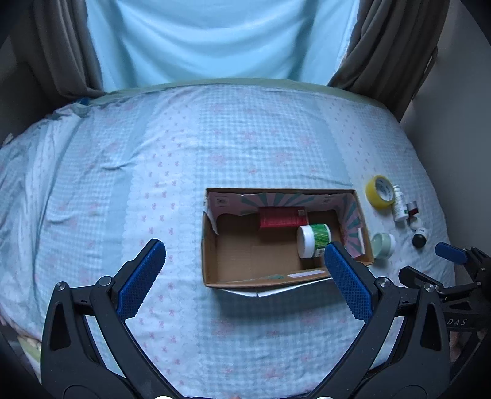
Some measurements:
**how wide would u say the red carton is
[inches]**
1.7 inches

**Tell me how far into the scene the cardboard box located at 242,255 sits, measured from the camera. [inches]**
14.4 inches

**What's the camera depth reading for the white bottle located at 399,209? [inches]**
16.0 inches

**Depth reading at the yellow tape roll? [inches]**
16.9 inches

